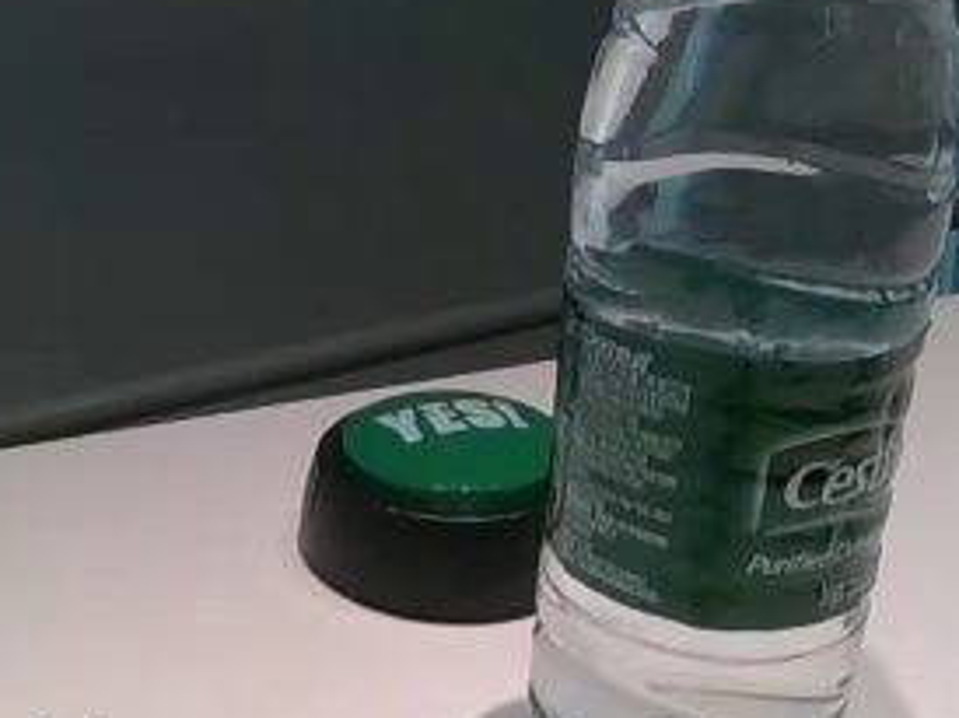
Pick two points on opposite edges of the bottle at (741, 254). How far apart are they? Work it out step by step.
Real size ≈ 5.7 cm
Endpoints: (572, 239), (934, 272)
Size in the image = √((934 - 572)² + (272 - 239)²) = 364 px
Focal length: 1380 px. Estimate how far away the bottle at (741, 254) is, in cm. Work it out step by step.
Depth = focal length × real size / size in the image = 1380 × 5.7 / 364 = 21.6 cm
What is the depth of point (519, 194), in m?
0.977
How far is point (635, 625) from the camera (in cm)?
23.9
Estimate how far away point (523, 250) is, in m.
1.000
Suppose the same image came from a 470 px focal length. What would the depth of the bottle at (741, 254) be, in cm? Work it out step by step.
Depth = focal length × real size / size in the image = 470 × 5.7 / 364 = 7.4 cm
